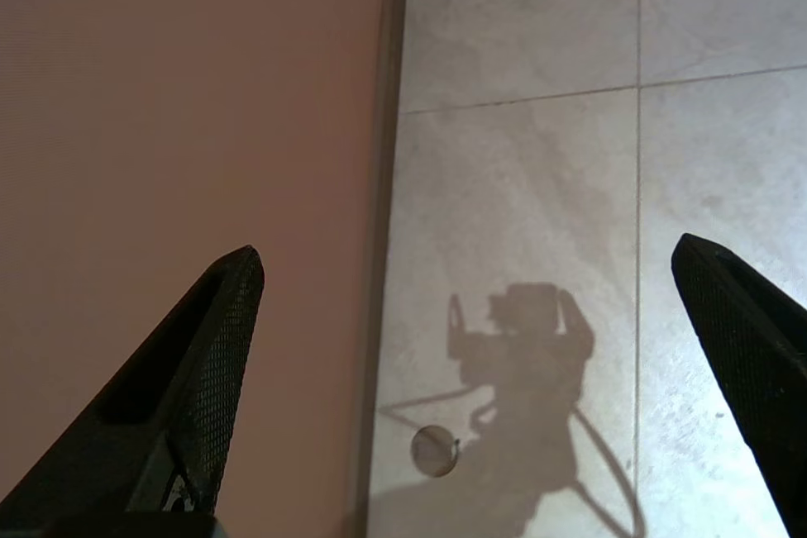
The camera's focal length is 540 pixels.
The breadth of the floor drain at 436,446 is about 5.9 cm.
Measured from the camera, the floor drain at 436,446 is 66.5 cm away.
